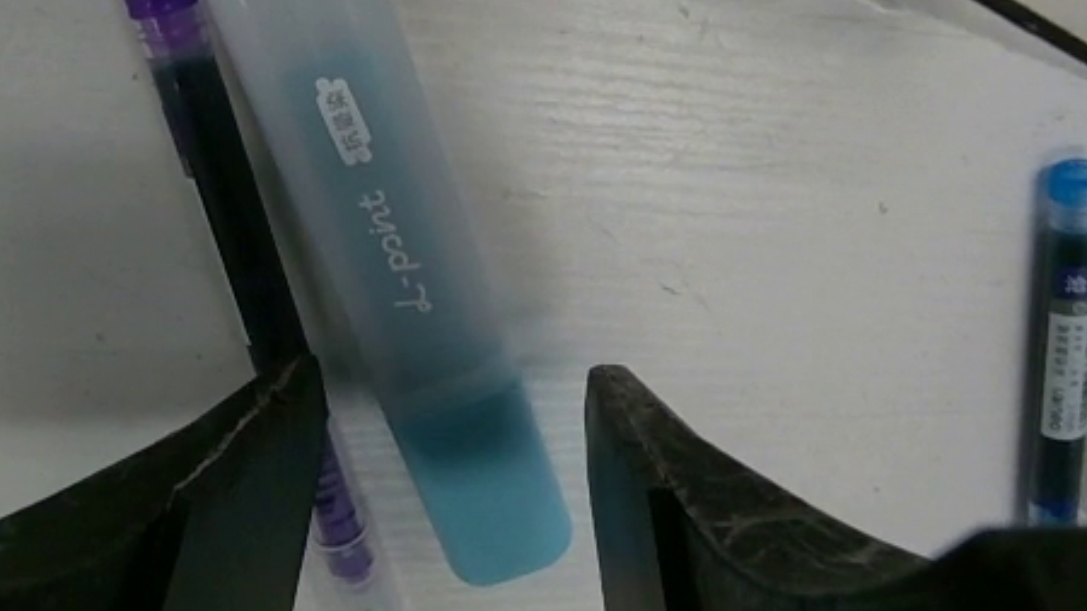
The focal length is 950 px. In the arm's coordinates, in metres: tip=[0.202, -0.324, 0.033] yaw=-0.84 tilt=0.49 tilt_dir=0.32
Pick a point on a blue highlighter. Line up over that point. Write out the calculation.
Blue highlighter: pixel (411, 303)
Spot straight below the gripper: (448, 376)
Gap right in the picture ≈ -0.006 m
Gap up in the picture ≈ 0.013 m
Picture right, in the arm's axes = (cos(yaw), sin(yaw)) = (cos(-0.84), sin(-0.84)) = (0.667, -0.745)
Picture up, in the arm's axes = (-sin(yaw), cos(yaw)) = (0.745, 0.667)
Move = gap right × picture right + gap up × picture up = -0.006 × (0.667, -0.745) + 0.013 × (0.745, 0.667) = (0.006, 0.013) m
Goal = tip + move = (0.202, -0.324) + (0.006, 0.013) = (0.208, -0.311) m
Length of the move = √(0.006² + 0.013²) = 0.014 m
Lined up before moving (within 0.02 m)? 0.014 < 0.02, so yes
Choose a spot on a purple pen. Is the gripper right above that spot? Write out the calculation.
Purple pen: pixel (225, 206)
Spot straight below the gripper: (448, 376)
Gap right in the picture ≈ -0.032 m
Gap up in the picture ≈ 0.027 m
Picture right, in the arm's axes = (cos(yaw), sin(yaw)) = (cos(-0.84), sin(-0.84)) = (0.667, -0.745)
Picture up, in the arm's axes = (-sin(yaw), cos(yaw)) = (0.745, 0.667)
Move = gap right × picture right + gap up × picture up = -0.032 × (0.667, -0.745) + 0.027 × (0.745, 0.667) = (-0.001, 0.042) m
Goal = tip + move = (0.202, -0.324) + (-0.001, 0.042) = (0.201, -0.282) m
Length of the move = √((-0.001)² + 0.042²) = 0.042 m
Lined up (within 0.02 m)? 0.042 ≥ 0.02, so no
